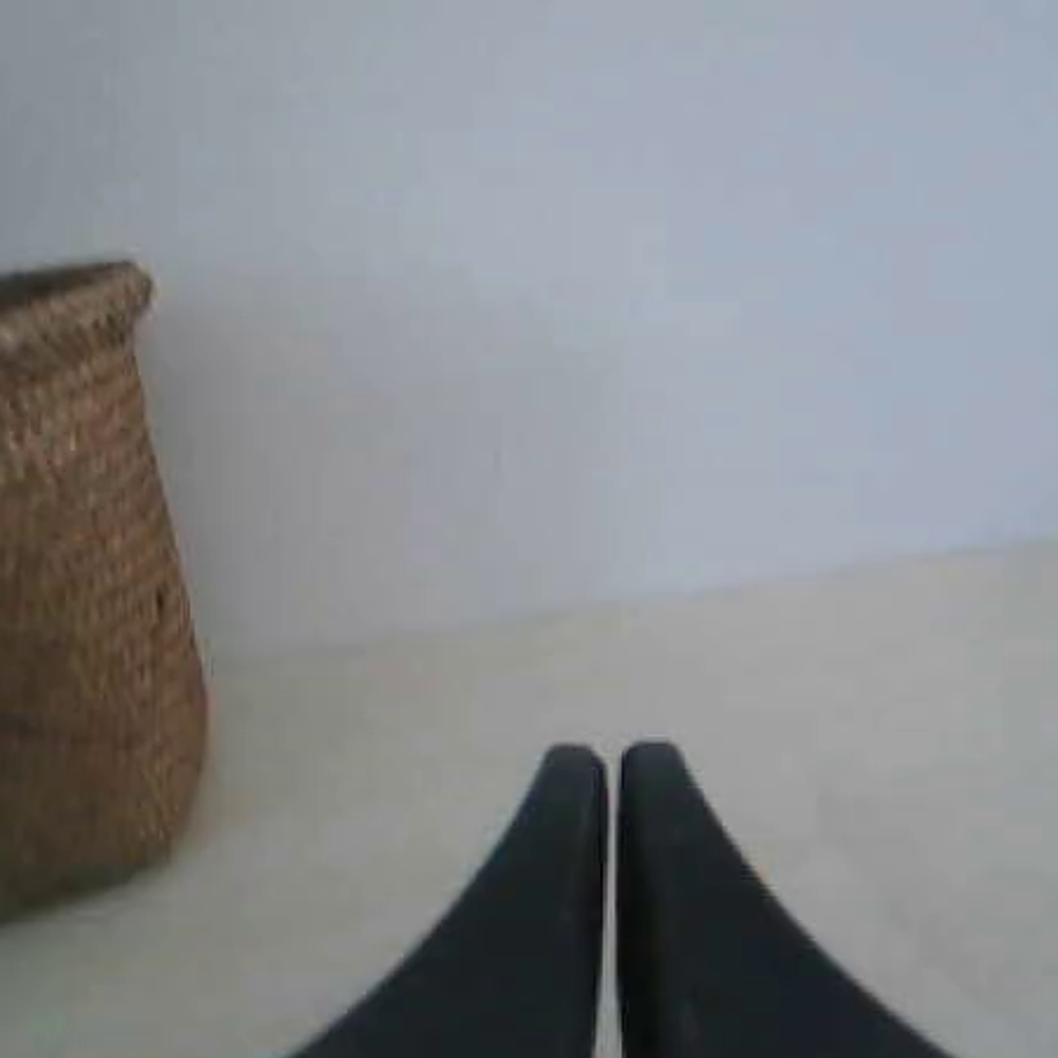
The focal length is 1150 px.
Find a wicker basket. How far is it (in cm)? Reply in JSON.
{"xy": [43, 697], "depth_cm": 46.7}
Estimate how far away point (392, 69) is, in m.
0.564
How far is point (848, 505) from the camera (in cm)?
68.9
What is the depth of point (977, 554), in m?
0.711
